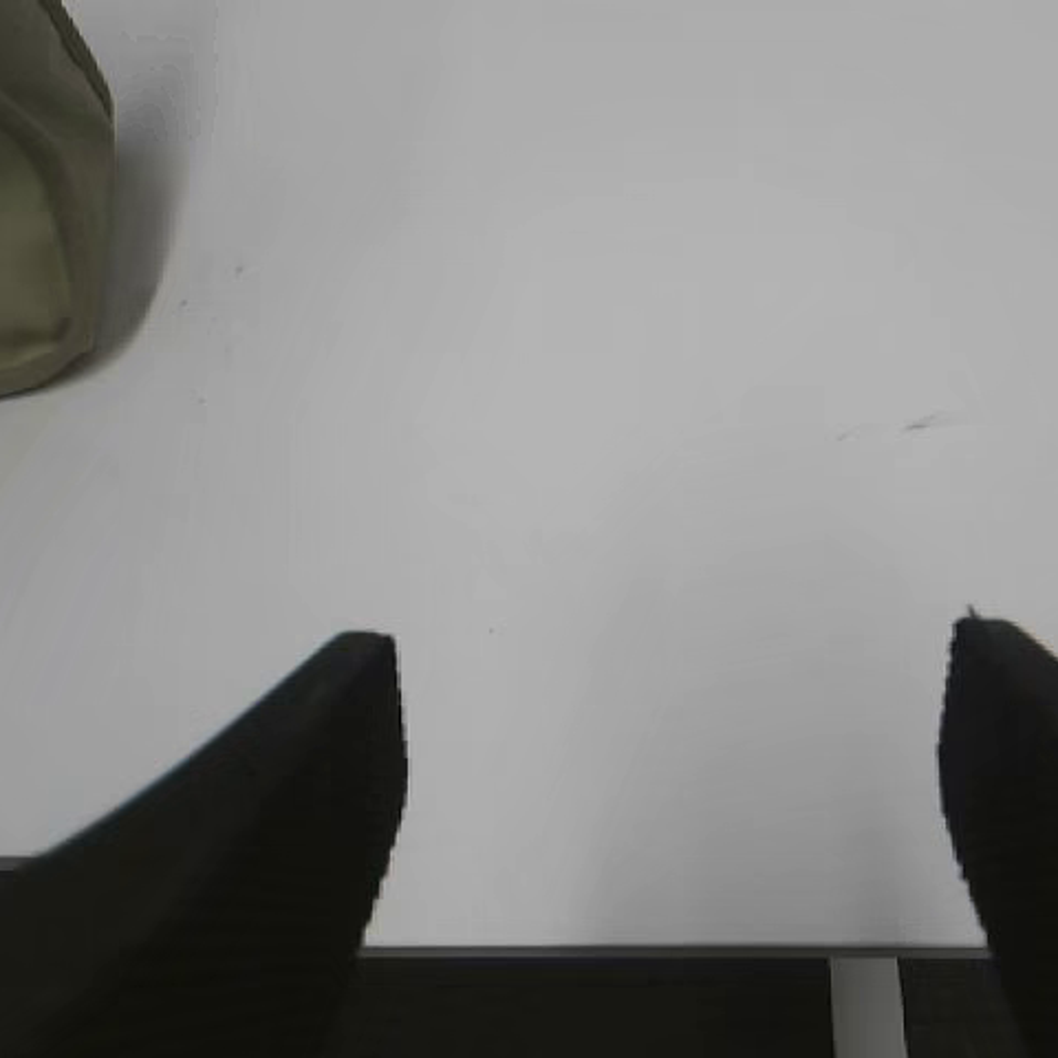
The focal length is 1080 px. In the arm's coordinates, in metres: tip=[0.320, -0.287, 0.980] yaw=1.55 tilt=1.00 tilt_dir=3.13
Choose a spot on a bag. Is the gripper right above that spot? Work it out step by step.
Bag: pixel (45, 93)
Going straight down, the gripper lands at: (683, 974)
Error right in the picture ~ -0.173 m
Error up in the picture ~ 0.215 m
Picture right, in the arm's axes = (cos(yaw), sin(yaw)) = (cos(1.55), sin(1.55)) = (0.021, 1.000)
Picture up, in the arm's axes = (-sin(yaw), cos(yaw)) = (-1.000, 0.021)
Move = error right * picture right + error up * picture up = -0.173 * (0.021, 1.000) + 0.215 * (-1.000, 0.021) = (-0.219, -0.168) m
New position = tip + move = (0.320, -0.287) + (-0.219, -0.168) = (0.101, -0.455) m
Distance to move = sqrt((-0.219)**2 + (-0.168)**2) = 0.276 m
Lined up (within 0.02 m)? 0.276 >= 0.02, so no
